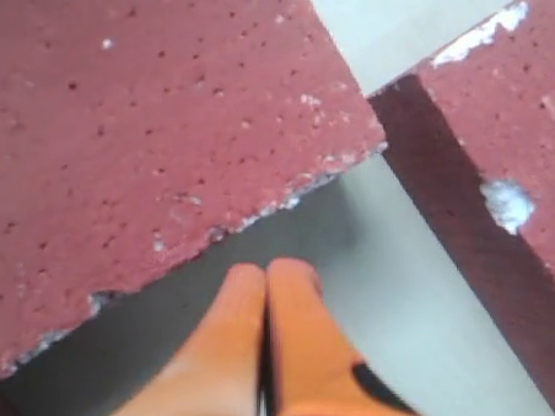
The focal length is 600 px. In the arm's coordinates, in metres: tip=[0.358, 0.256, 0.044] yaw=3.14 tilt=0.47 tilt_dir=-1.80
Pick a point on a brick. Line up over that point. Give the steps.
Brick: pixel (117, 81)
Going straight down, the gripper lands at: (260, 296)
Offset right in the picture ≈ -0.032 m
Offset up in the picture ≈ 0.047 m
Picture right, in the arm's axes = (cos(yaw), sin(yaw)) = (cos(3.14), sin(3.14)) = (-1.000, 0.002)
Picture up, in the arm's axes = (-sin(yaw), cos(yaw)) = (-0.002, -1.000)
Move = offset right × picture right + offset up × picture up = -0.032 × (-1.000, 0.002) + 0.047 × (-0.002, -1.000) = (0.032, -0.047) m
Goal = tip + move = (0.358, 0.256) + (0.032, -0.047) = (0.390, 0.209) m
Distance to move = √(0.032² + (-0.047)²) = 0.057 m
Lined up to begin with (within 0.02 m)? 0.057 ≥ 0.02, so no
